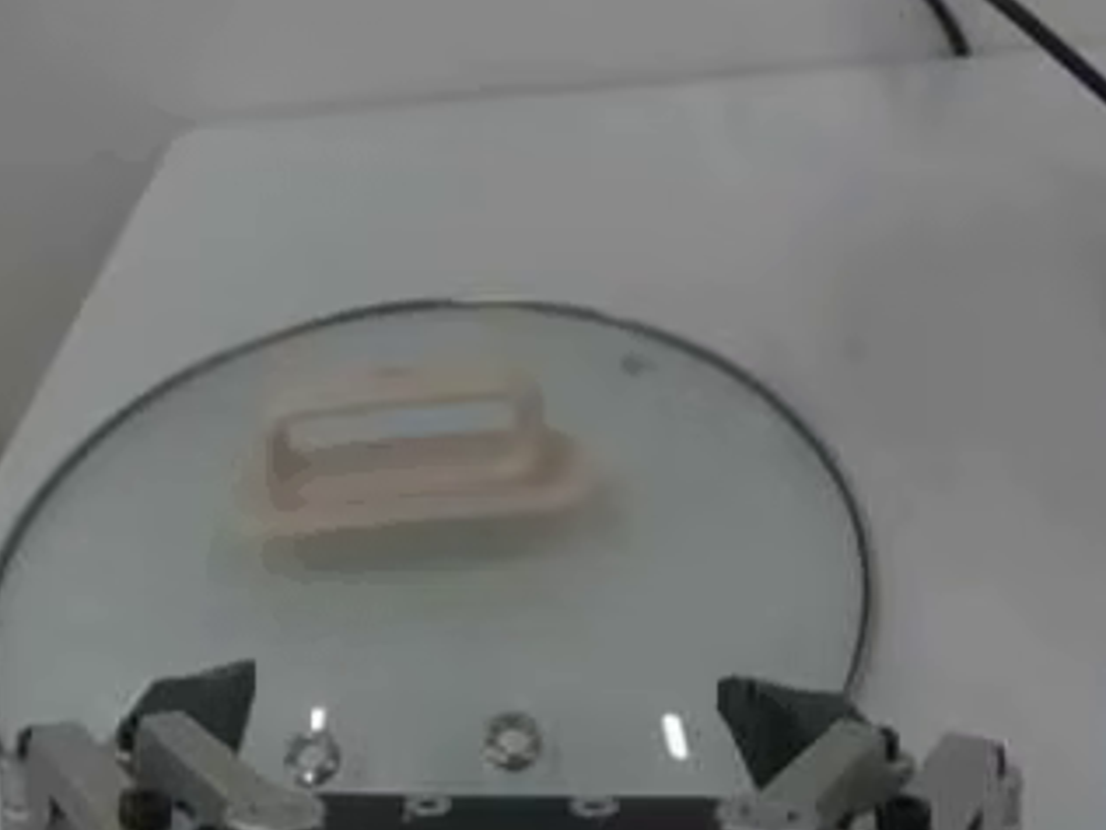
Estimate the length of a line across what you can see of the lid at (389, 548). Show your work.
Real span ≈ 28.4 cm
Endpoints: (5, 548), (866, 548)
Span in pixels = 866 - 5 = 861 px
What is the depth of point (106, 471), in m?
0.421
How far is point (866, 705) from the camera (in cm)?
31.7
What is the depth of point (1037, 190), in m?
0.523
